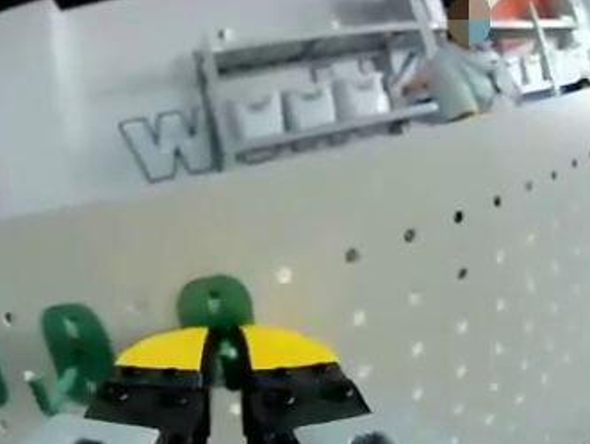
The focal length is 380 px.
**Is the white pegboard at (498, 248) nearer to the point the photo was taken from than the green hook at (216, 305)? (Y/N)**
N

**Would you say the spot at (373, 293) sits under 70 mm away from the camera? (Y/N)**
N

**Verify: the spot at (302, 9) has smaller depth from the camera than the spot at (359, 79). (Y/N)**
N

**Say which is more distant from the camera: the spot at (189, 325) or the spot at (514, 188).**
The spot at (514, 188)

